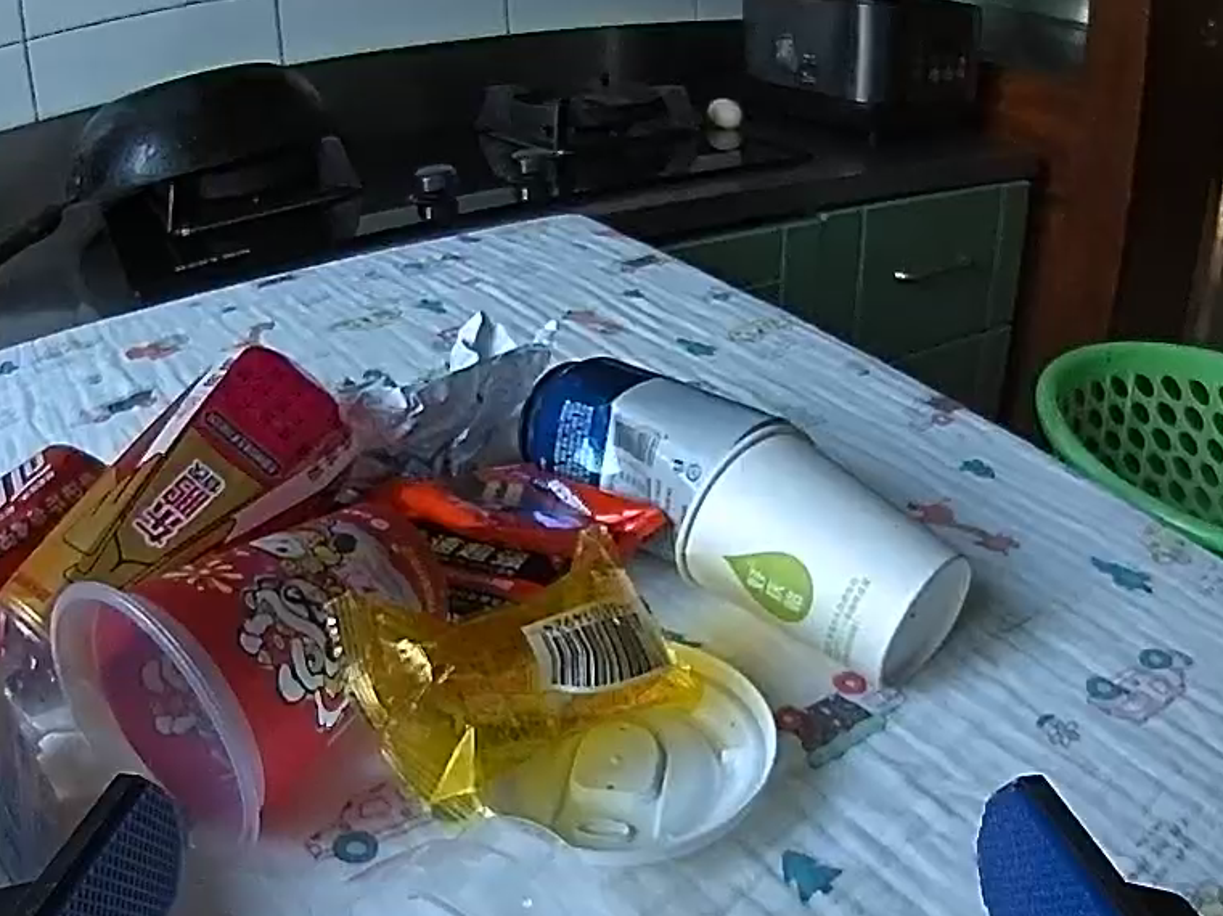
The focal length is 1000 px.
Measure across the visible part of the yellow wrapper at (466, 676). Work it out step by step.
True size ≈ 8.2 cm
Endpoints: (374, 727), (631, 586)
Apparent size = √((631 - 374)² + (727 - 586)²) = 293 px
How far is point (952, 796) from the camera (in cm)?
28.6
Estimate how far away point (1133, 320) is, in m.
1.249
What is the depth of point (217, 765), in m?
0.303
